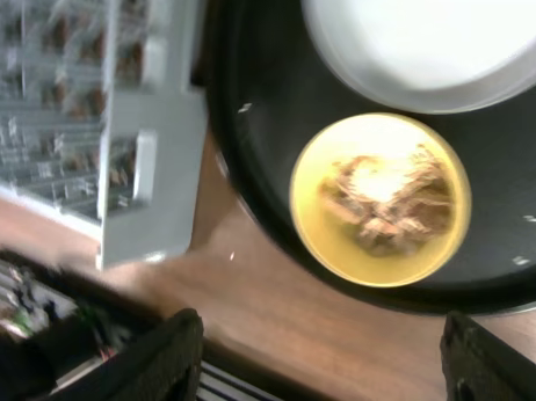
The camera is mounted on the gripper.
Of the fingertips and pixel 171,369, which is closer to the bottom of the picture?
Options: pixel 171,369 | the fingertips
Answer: pixel 171,369
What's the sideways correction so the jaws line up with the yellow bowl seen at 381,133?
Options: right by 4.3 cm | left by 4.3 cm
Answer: right by 4.3 cm
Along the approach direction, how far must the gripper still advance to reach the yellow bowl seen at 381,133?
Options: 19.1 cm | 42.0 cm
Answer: 19.1 cm
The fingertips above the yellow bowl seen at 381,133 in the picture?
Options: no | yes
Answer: no
